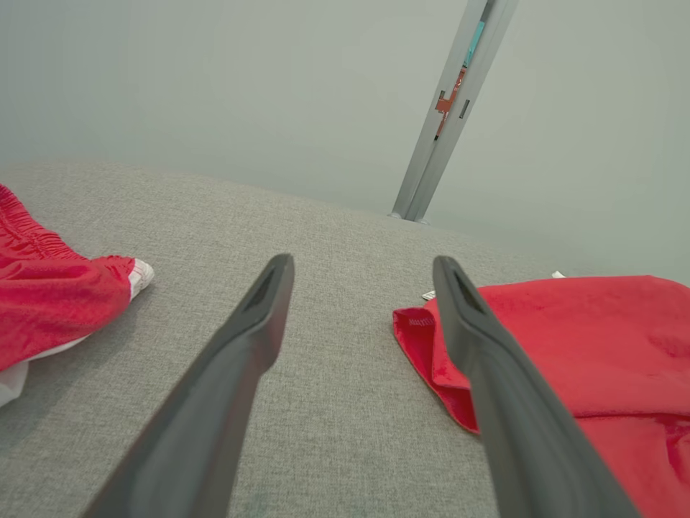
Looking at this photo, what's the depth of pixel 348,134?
0.673m
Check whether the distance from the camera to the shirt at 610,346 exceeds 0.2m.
yep
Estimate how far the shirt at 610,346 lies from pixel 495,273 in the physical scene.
0.122m
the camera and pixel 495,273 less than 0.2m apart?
nope
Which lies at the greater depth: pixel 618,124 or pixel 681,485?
pixel 618,124
